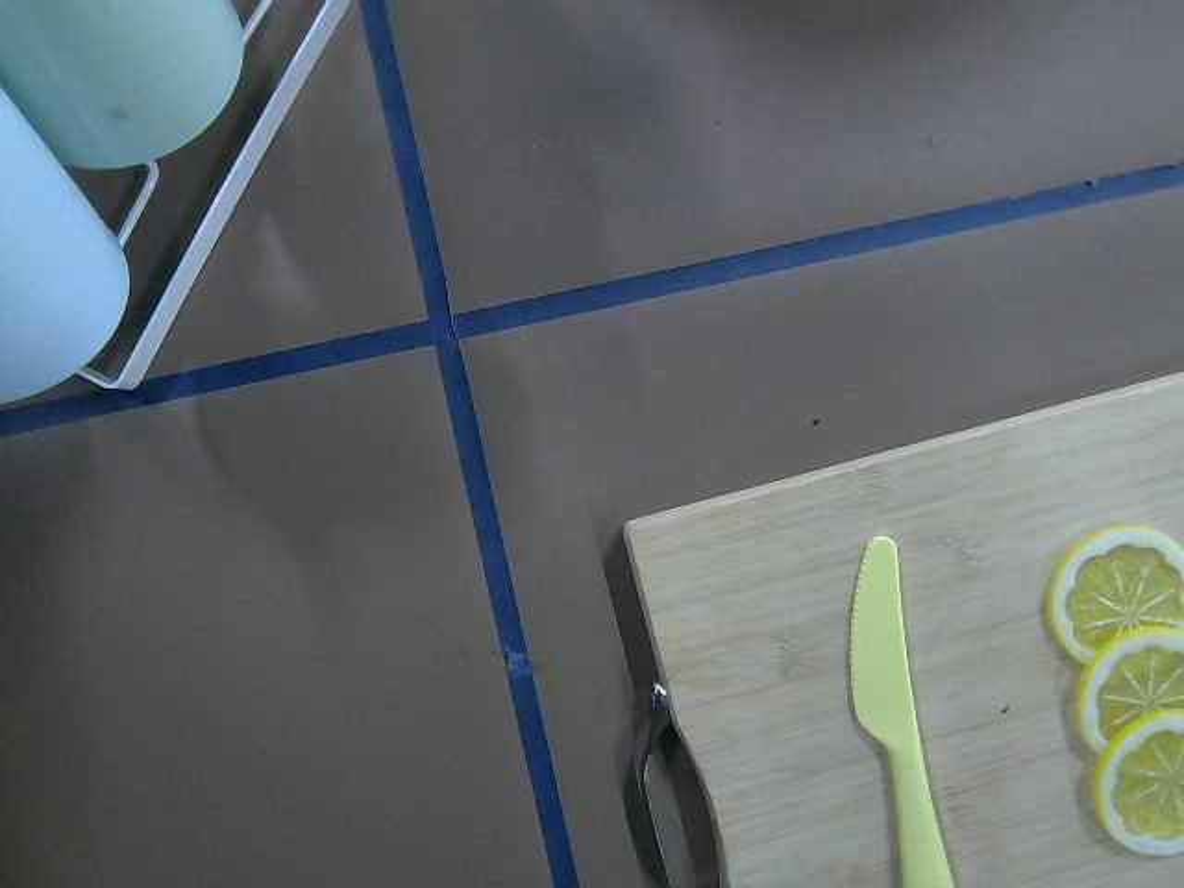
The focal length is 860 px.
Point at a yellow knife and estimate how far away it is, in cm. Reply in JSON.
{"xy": [881, 689], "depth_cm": 32.9}
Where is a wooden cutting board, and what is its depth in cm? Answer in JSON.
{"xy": [746, 574], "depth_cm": 33.0}
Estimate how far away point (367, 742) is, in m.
0.338
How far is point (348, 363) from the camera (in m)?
0.338
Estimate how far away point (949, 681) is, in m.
0.332
